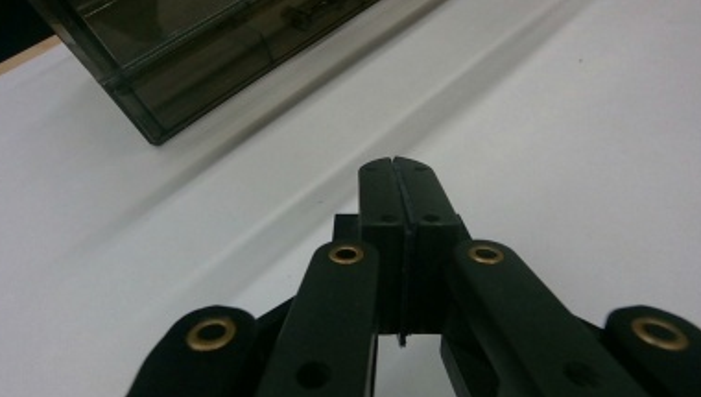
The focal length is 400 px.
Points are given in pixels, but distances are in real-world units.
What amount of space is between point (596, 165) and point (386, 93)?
3.89 inches

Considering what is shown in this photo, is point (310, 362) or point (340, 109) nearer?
point (310, 362)

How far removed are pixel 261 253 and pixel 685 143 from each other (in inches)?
6.35

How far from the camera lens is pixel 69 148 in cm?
23.5

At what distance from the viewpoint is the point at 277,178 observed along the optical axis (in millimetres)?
178

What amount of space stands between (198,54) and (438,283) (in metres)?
0.178

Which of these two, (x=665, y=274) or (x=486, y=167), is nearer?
(x=665, y=274)

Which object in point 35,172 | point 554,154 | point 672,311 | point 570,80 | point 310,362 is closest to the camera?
point 310,362

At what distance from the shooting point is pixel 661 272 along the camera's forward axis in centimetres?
11.5

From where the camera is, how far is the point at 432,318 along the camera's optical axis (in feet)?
0.288

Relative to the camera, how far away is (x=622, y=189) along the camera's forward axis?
135mm

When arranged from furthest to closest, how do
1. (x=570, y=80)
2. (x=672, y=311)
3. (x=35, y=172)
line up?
(x=35, y=172), (x=570, y=80), (x=672, y=311)

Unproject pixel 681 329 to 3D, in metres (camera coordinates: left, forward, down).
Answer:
(-0.050, 0.058, 0.020)

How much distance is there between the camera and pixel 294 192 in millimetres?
170

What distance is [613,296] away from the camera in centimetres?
11.4

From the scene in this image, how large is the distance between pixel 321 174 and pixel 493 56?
0.344 ft

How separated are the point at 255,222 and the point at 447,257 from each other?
0.332 ft

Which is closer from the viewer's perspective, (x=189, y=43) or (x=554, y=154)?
(x=554, y=154)

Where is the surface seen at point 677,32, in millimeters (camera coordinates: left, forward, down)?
(-148, 176, -75)

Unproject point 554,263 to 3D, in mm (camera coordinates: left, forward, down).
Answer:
(-65, 125, 21)

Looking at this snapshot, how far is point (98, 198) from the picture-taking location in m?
0.199

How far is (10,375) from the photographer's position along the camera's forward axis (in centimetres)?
14.6

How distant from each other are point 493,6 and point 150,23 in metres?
0.179
